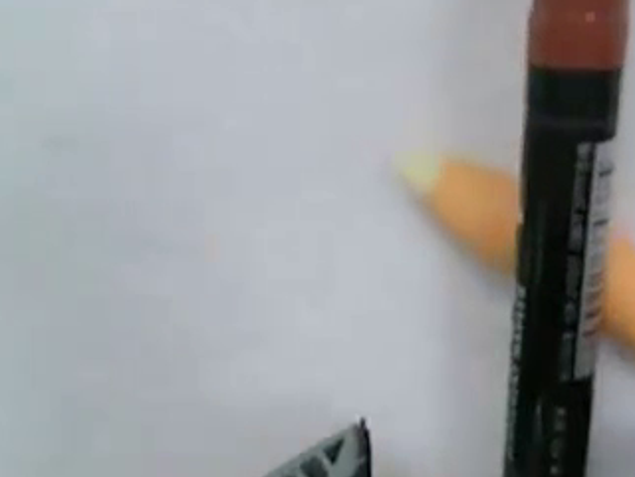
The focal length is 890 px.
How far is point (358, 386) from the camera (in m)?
0.152
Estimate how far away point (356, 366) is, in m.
0.151
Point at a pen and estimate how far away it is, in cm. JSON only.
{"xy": [578, 20], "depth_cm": 10.6}
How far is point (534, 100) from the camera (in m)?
0.111
